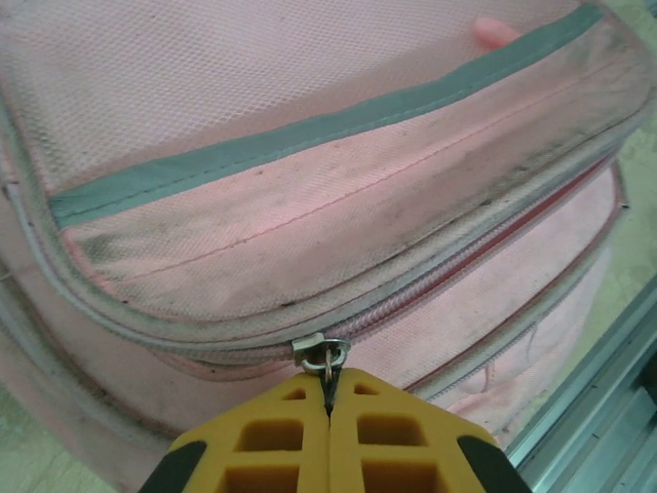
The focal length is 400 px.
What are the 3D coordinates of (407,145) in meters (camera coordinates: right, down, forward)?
(0.026, -0.030, 0.124)

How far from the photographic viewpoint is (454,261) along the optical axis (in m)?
0.11

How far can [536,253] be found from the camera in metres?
0.14

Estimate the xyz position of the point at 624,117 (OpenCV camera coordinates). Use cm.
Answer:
(10.3, -4.3, 13.6)

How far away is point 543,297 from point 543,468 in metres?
0.20

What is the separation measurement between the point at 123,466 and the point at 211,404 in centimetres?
4.5

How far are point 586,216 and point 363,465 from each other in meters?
0.14

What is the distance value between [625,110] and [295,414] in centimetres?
15.0

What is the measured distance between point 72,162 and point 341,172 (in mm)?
69

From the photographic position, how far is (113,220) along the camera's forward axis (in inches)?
3.73

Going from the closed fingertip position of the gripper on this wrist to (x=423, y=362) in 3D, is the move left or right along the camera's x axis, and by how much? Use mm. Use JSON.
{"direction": "right", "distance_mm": 28}

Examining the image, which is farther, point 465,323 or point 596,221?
point 596,221

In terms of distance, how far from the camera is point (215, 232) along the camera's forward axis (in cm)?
10.0

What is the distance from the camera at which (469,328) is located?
4.84 inches

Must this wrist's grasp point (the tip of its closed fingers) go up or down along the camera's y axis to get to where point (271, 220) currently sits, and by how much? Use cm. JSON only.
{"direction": "up", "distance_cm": 4.0}

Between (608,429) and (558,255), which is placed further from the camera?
(608,429)

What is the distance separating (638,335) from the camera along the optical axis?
343mm

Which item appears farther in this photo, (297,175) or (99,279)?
(297,175)

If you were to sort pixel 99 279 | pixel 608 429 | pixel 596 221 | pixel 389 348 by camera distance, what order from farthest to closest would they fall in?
pixel 608 429 > pixel 596 221 > pixel 389 348 > pixel 99 279

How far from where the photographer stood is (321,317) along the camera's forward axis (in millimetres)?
85

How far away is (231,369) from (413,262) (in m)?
0.05

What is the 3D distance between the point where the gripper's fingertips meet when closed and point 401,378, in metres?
0.03

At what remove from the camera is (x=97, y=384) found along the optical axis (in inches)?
4.42

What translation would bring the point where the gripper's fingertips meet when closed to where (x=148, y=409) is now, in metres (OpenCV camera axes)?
(-0.048, 0.010, 0.013)

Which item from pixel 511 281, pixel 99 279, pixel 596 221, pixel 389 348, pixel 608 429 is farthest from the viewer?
pixel 608 429

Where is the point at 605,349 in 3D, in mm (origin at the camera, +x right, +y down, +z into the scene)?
(234, 88, 329)

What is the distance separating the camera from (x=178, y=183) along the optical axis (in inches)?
4.03
